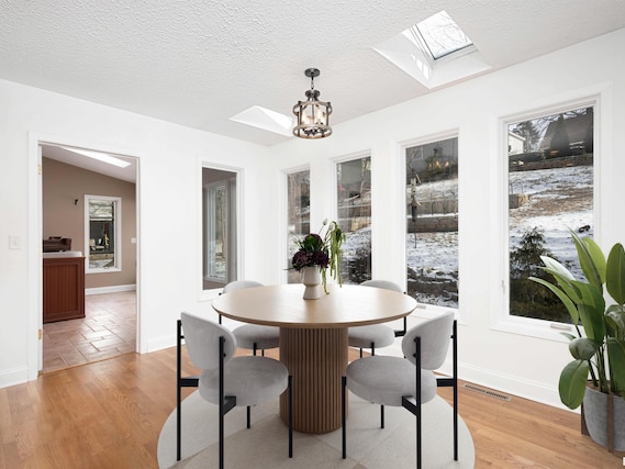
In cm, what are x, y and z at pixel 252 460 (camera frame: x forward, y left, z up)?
(183, 33, -122)

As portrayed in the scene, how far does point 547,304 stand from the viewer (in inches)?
102

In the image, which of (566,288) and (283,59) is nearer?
(566,288)

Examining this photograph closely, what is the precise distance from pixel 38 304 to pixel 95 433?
1553mm

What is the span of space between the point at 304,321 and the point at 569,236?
6.97ft

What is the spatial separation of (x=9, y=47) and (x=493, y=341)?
4152mm

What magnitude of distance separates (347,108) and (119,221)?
6469 millimetres

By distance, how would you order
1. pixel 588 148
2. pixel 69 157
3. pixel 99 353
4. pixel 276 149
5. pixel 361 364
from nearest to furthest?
pixel 361 364, pixel 588 148, pixel 99 353, pixel 276 149, pixel 69 157

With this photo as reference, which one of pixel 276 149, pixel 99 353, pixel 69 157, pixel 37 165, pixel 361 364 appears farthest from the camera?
pixel 69 157

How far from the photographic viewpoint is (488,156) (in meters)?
2.79

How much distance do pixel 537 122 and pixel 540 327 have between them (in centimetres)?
157

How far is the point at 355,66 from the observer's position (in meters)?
2.64

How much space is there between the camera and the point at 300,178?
464 cm

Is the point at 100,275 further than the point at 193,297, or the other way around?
the point at 100,275

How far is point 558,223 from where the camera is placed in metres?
2.56

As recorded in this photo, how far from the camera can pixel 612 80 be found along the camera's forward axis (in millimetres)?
2234

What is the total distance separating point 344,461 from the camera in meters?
1.81

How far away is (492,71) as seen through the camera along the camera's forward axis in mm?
2748

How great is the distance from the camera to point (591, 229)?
94.9 inches

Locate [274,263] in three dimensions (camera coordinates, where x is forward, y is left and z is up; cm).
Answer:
(476, 54, -40)

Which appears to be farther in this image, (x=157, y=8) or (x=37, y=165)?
(x=37, y=165)

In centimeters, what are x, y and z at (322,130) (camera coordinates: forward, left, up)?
(239, -7, 73)

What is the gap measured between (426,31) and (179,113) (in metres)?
2.49
